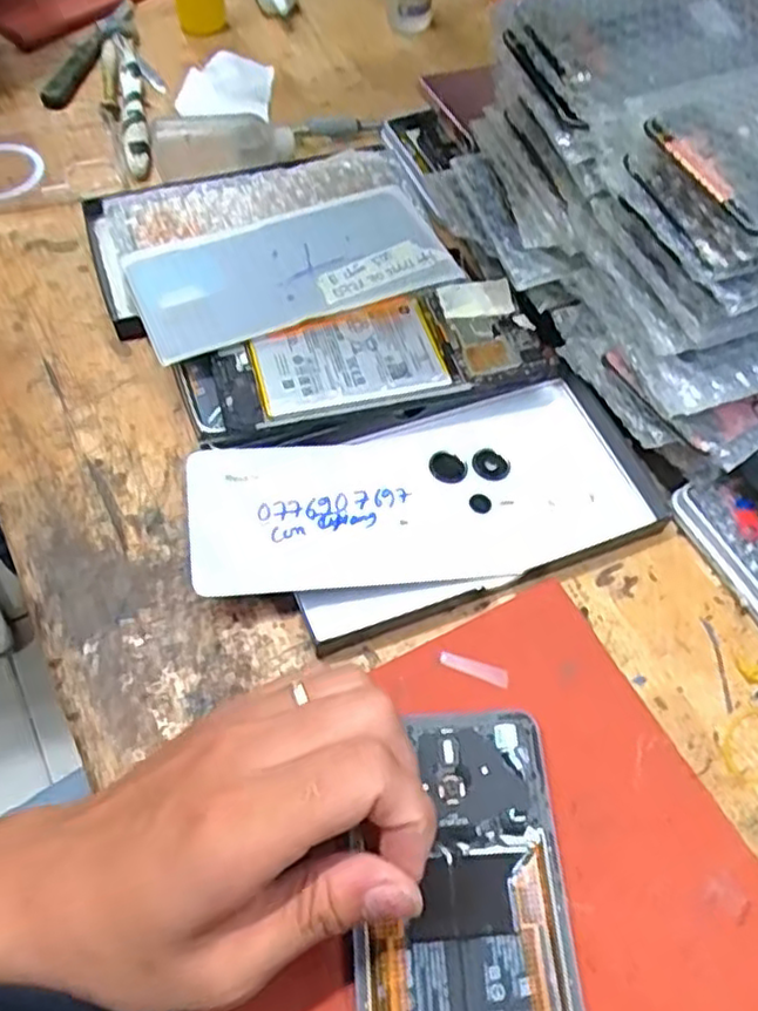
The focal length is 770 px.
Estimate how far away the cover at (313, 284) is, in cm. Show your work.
Endpoints: (138, 316), (433, 230)
Actual size ≈ 16.6 cm
Size in the image = √((433 - 138)² + (316 - 230)²) = 307 px
Distance from the camera = focal length · actual size / size in the image = 770 · 16.6 / 307 = 41.6 cm
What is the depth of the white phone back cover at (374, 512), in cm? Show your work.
Endpoints: (188, 553), (511, 529)
Actual size ≈ 15.0 cm
Size in the image = √((511 - 188)² + (553 - 529)²) = 324 px
Distance from the camera = focal length · actual size / size in the image = 770 · 15.0 / 324 = 35.6 cm
